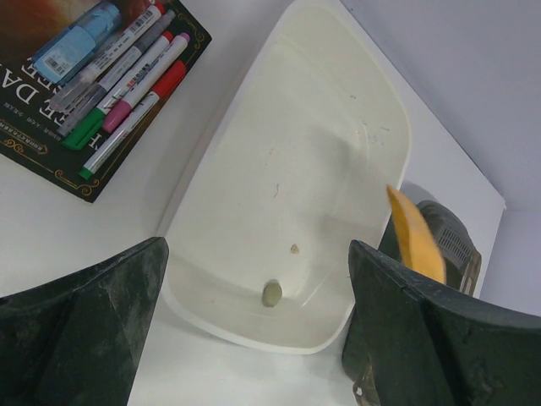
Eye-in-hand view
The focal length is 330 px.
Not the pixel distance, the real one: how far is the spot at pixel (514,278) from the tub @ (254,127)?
90.2 cm.

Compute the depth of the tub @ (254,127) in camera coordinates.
40.0 cm.

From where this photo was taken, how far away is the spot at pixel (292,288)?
46.4 cm.

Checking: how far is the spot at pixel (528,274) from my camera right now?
87.9 cm.

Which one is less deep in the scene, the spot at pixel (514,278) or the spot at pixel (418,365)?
The spot at pixel (418,365).

